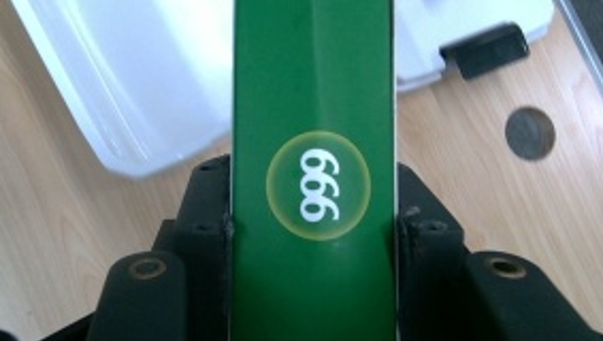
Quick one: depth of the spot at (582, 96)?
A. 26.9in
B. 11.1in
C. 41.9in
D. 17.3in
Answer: D
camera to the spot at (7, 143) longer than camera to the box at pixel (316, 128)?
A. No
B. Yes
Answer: B
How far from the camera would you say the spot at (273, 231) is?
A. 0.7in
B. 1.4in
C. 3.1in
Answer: C
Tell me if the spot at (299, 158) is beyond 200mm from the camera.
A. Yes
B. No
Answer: B
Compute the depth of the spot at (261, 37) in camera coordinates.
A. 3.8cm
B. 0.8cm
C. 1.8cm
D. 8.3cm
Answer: D
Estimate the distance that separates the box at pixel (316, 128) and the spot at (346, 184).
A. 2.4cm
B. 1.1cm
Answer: B
